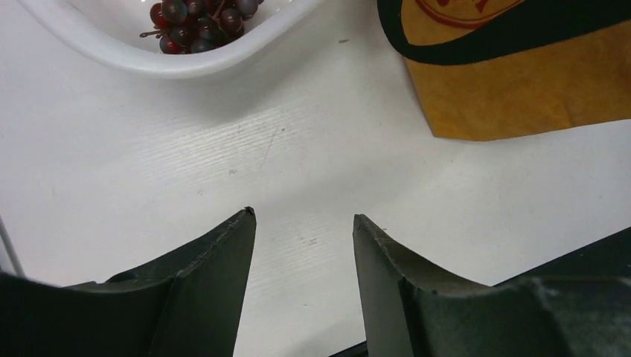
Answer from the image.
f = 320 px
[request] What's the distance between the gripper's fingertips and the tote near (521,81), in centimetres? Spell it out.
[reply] Twenty-five centimetres
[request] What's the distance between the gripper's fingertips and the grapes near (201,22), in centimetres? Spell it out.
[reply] Twenty-three centimetres
